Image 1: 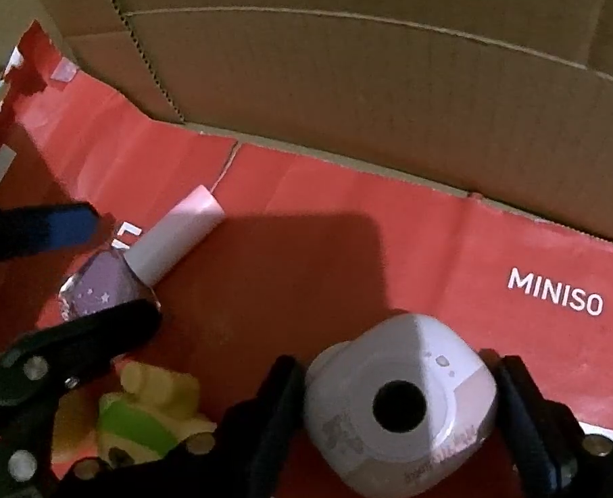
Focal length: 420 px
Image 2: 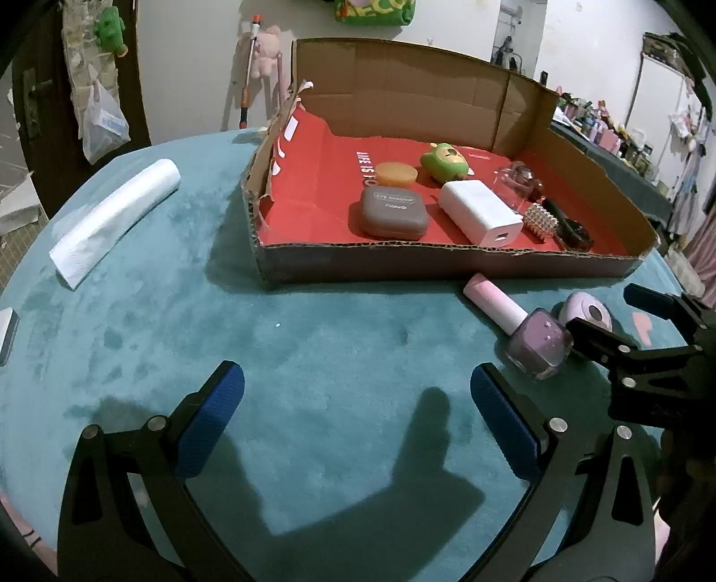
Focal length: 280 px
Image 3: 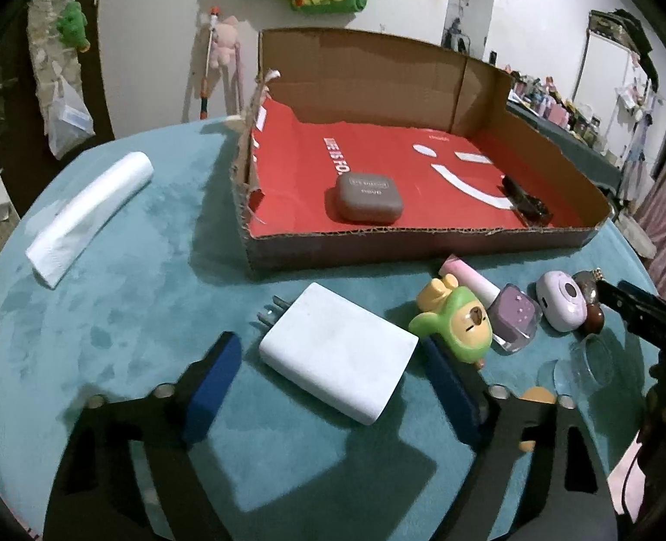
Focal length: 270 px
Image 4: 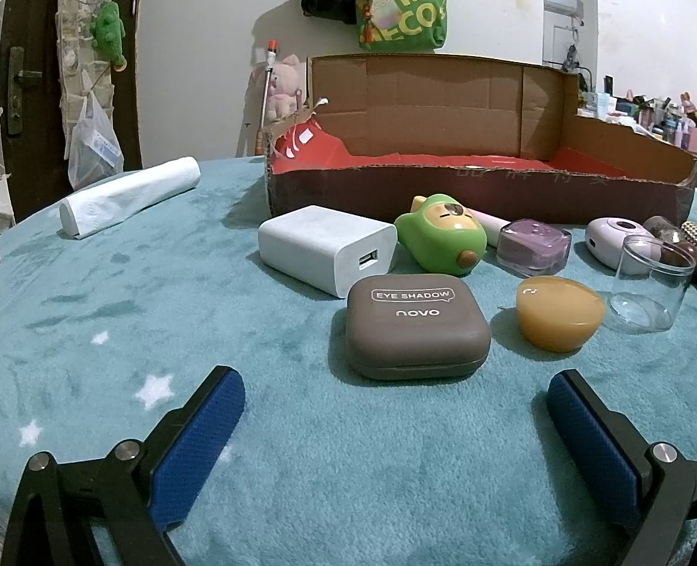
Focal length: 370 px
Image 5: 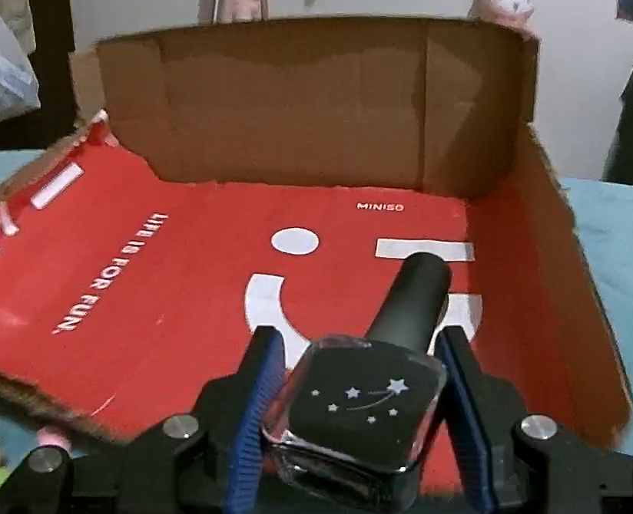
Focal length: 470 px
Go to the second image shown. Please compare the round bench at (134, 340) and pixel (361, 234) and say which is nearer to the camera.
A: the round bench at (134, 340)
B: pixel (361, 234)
A
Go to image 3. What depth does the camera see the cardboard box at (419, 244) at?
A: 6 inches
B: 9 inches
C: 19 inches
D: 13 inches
A
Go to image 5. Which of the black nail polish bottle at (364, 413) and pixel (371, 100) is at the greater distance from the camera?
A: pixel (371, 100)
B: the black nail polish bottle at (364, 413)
A
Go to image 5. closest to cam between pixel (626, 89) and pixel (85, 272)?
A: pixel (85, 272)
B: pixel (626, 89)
A
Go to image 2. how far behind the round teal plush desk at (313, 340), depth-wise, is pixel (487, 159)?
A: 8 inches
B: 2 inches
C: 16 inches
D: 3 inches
A
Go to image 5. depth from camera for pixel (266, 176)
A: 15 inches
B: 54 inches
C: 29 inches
A
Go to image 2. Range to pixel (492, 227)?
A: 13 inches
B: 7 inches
B
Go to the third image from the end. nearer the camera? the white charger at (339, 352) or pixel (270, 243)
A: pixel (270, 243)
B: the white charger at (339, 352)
B
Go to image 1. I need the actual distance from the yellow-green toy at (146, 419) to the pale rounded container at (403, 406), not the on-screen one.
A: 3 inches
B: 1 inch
A
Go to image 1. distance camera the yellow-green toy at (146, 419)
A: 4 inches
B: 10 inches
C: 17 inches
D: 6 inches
A
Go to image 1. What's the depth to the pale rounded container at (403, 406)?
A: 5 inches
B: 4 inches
B
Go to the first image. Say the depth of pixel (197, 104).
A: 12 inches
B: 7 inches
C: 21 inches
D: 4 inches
B
